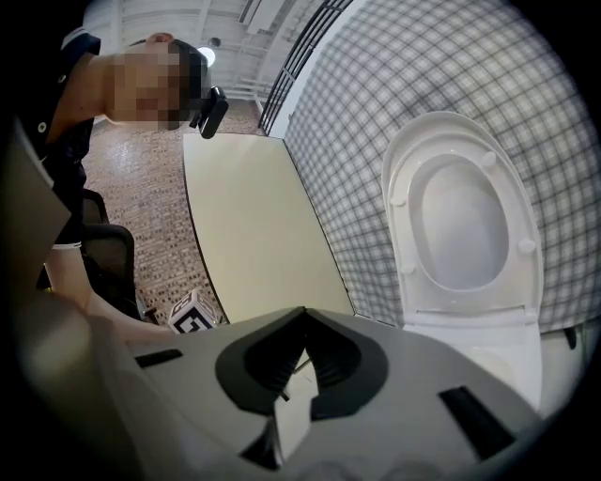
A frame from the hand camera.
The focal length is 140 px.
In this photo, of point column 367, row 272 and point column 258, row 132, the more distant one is point column 258, row 132.
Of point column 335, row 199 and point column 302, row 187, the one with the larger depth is point column 302, row 187.
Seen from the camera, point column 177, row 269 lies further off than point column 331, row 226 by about 65.3 cm.
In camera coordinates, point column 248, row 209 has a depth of 86.4 cm.
